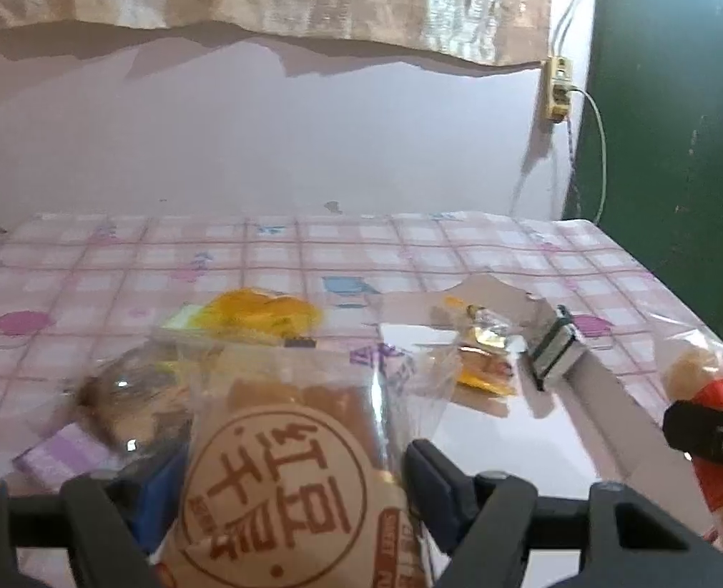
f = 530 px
| lens-to-brown round stamp distance (inches) | 3.8 |
| estimated 3D distance, the spot at pixel column 301, row 41 to the yellow packet near column 265, row 310 (inches) | 31.1 |
